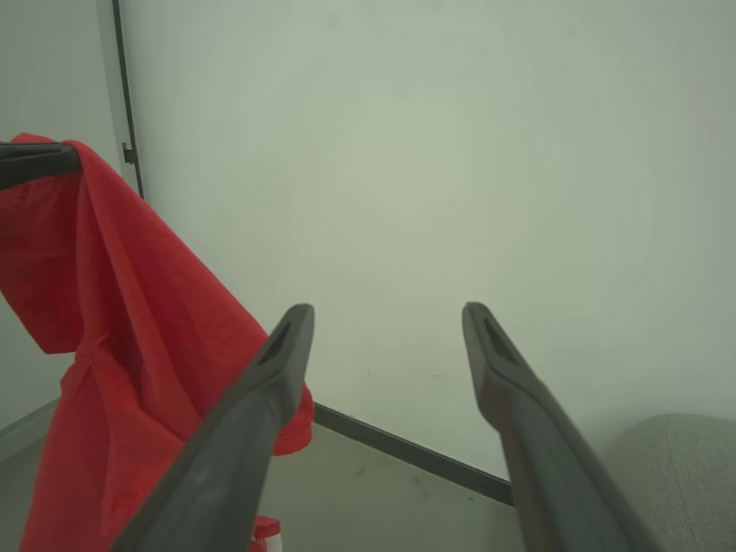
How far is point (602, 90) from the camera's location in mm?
385

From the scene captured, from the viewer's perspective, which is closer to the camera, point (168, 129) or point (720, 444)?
point (720, 444)

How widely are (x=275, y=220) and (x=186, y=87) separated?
0.26m

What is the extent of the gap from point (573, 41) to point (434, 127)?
173mm

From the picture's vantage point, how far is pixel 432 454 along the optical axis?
635mm

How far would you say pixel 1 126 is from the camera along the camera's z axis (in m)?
0.57

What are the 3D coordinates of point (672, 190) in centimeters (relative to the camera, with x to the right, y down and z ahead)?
(32.2, -9.2, 37.4)

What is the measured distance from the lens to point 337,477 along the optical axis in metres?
0.65

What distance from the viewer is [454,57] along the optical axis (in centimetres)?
44.9

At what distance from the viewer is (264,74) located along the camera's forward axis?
582 mm

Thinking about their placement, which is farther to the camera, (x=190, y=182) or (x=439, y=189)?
(x=190, y=182)

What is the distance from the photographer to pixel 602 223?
416mm

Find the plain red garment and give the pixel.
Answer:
[119,307]

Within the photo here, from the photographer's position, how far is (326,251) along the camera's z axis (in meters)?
0.62

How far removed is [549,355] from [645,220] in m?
0.20

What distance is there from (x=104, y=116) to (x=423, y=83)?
55.8cm

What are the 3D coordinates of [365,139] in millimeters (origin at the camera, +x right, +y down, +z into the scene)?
(-3, -185, 533)

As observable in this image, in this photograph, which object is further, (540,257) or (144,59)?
(144,59)
